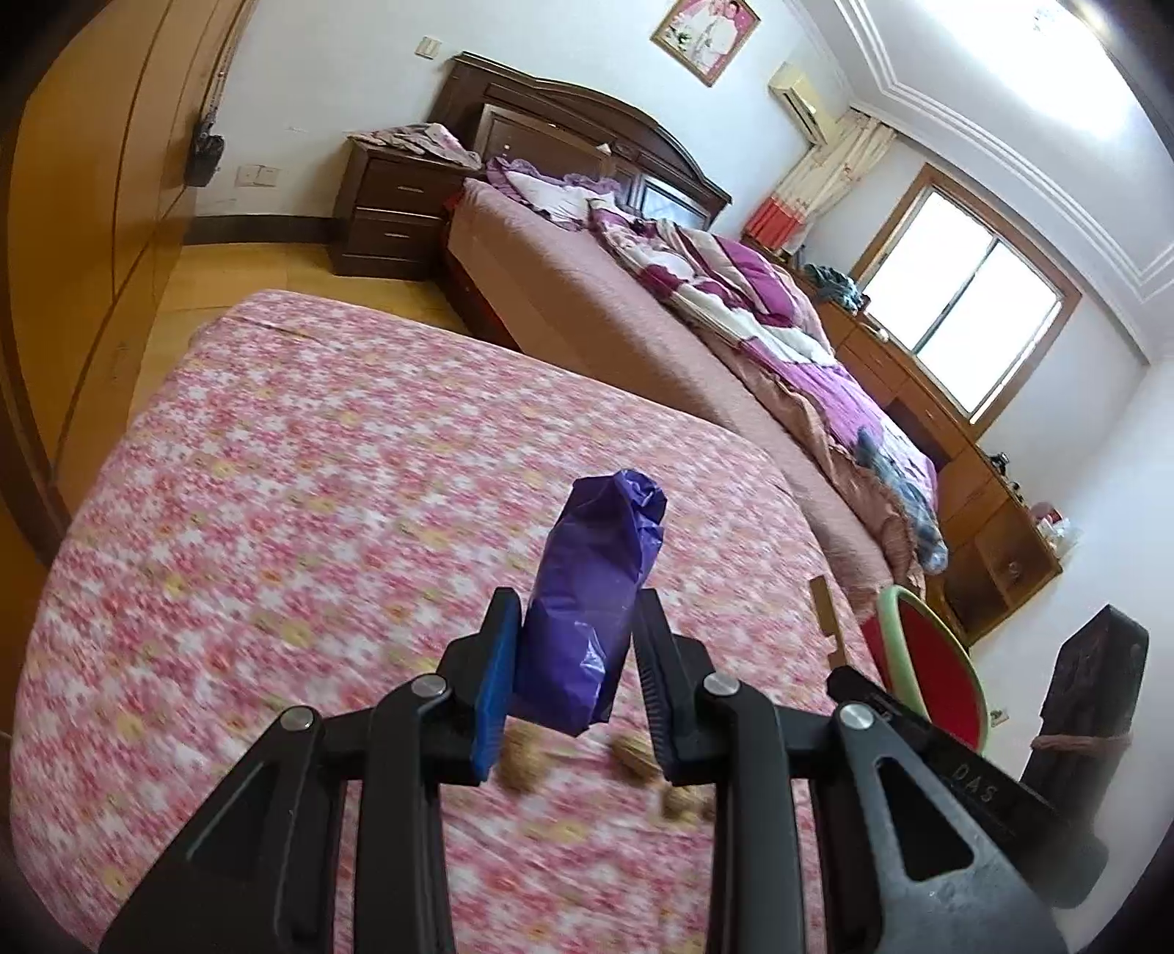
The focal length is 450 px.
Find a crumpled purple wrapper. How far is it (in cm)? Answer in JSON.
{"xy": [595, 588], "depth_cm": 11.4}
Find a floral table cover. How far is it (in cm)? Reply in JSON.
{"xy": [309, 514], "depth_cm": 19.0}
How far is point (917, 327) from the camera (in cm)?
262.3
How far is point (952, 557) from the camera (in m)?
2.016
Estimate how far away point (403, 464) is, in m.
0.242
